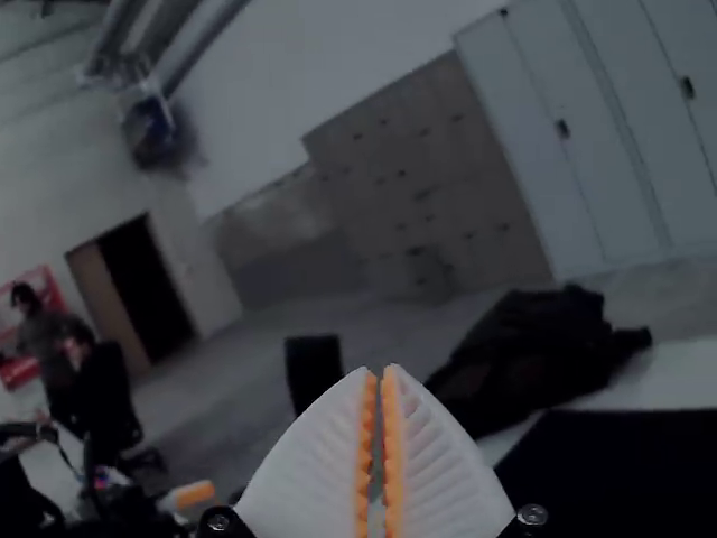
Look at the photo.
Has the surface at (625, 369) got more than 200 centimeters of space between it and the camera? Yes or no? no
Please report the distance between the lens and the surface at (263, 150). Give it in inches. 245.5 inches, roughly.
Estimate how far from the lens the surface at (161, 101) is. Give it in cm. 697.2 centimeters.
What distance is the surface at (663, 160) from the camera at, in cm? Close to 325.9 centimeters.
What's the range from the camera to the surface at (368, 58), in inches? Close to 185.1 inches.
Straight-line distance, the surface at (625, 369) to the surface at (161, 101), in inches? It comes to 275.4 inches.
